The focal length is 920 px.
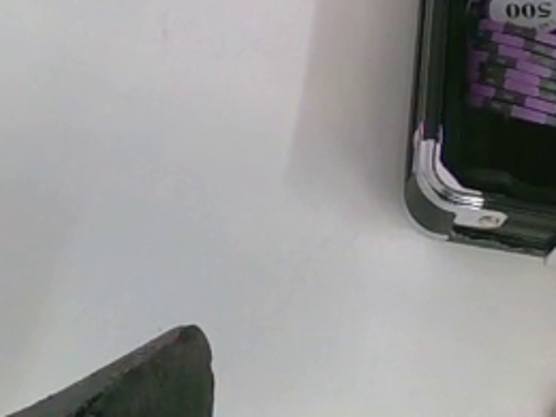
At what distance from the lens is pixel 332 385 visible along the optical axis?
0.268 m

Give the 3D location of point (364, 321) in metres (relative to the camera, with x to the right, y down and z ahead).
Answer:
(0.026, 0.034, 0.277)

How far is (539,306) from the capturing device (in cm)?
28.6

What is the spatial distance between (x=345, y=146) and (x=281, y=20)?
0.163 feet

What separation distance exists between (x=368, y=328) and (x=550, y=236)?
61 millimetres

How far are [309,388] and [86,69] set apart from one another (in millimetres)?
118

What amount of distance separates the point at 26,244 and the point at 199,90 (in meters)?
0.069

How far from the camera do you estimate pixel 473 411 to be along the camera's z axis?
0.885ft

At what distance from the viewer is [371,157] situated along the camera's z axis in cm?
30.0

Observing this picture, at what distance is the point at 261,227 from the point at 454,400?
0.256 feet

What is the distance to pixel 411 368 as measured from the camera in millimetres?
273

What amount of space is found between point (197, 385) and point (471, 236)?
0.143m

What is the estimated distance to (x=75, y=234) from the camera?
0.277 metres

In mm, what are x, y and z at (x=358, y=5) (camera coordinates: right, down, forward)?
(29, -70, 322)

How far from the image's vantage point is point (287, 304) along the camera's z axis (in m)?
0.277

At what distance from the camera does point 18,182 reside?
0.282 metres

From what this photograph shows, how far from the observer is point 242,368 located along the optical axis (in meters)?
0.267

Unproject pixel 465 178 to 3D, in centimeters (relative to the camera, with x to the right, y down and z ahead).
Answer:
(5.3, -0.9, 25.8)
